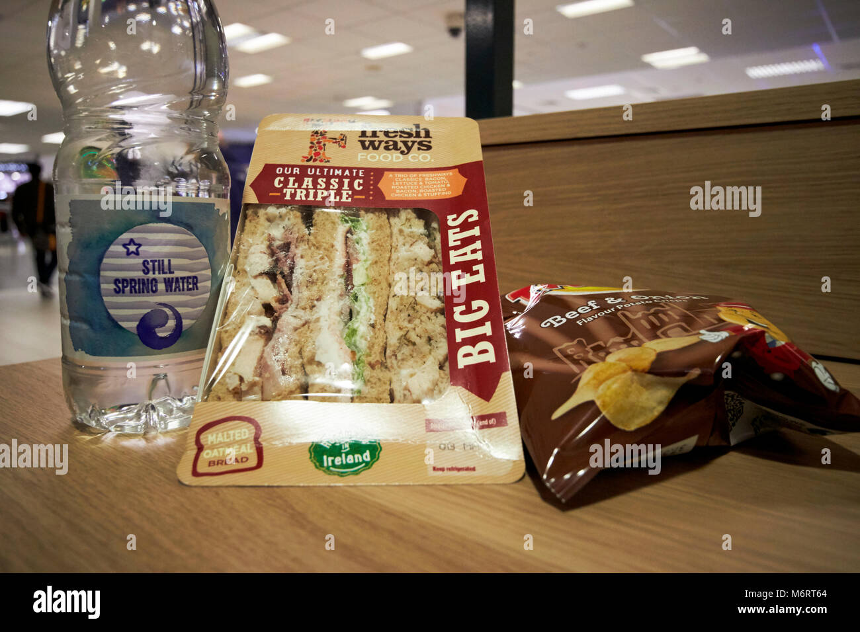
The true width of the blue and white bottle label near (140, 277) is 8.1 cm.
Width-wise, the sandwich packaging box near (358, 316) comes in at 17.2 cm.
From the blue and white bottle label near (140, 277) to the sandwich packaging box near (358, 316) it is 10.2 cm.
